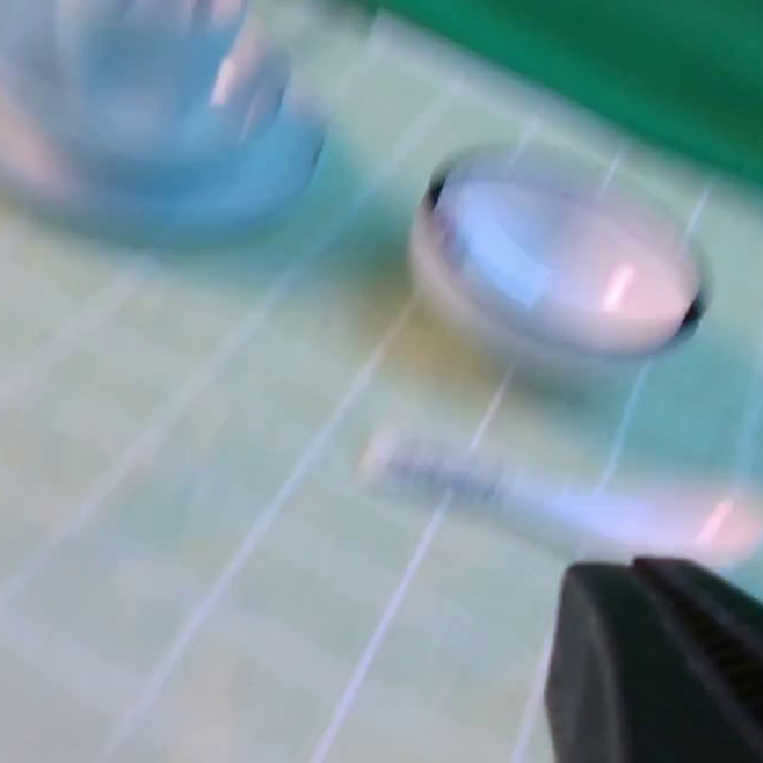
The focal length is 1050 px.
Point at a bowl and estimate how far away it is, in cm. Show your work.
Position in the image: (556, 266)
Edge pixels: (421, 208), (693, 331)
Size in the image = sqrt((693 - 421)^2 + (331 - 208)^2) = 299 px
True size: about 10.4 cm
Depth = focal length * true size / size in the image = 1050 * 10.4 / 299 = 36.5 cm
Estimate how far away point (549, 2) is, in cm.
54.7
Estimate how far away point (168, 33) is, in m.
0.401
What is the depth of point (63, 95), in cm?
40.1
